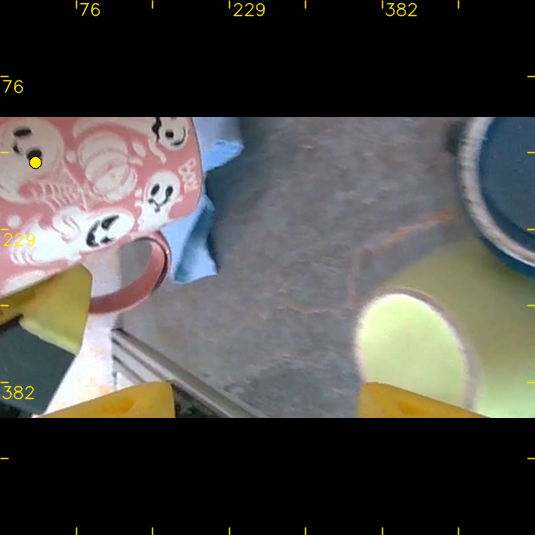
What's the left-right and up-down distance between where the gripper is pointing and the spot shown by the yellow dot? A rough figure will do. Correction is 8 cm to the left and 2 cm up.
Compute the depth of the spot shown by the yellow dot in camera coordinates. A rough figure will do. Close to 17 cm.
